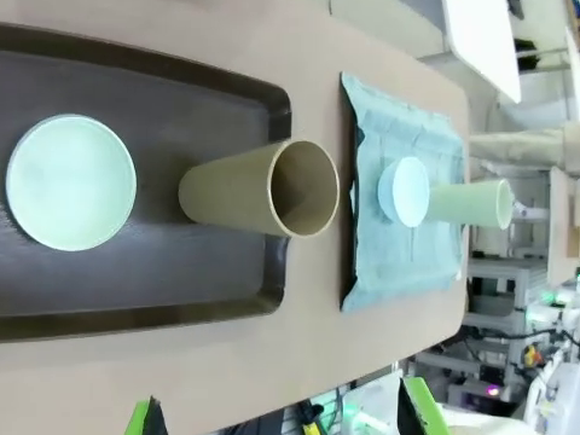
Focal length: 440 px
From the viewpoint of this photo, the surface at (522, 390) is two hundred thirty-eight centimetres away.
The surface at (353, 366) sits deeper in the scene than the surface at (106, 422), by thirty-two centimetres.
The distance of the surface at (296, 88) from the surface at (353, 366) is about forty-seven centimetres.
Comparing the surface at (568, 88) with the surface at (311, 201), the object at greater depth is the surface at (568, 88).
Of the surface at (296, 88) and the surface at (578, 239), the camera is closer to the surface at (296, 88).
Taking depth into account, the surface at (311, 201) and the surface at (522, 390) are two hundred sixty-nine centimetres apart.
